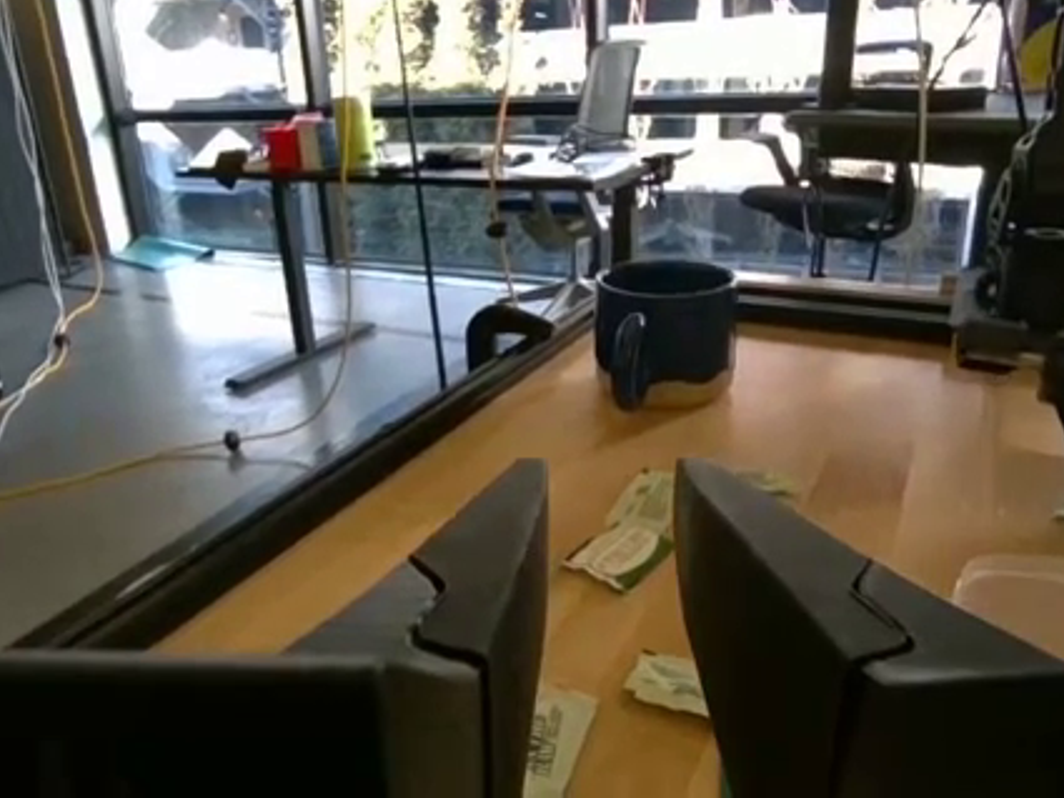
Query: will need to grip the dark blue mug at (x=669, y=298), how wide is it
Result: Somewhere near 10.0 cm.
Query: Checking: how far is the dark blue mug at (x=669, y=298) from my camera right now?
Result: About 55.4 cm.
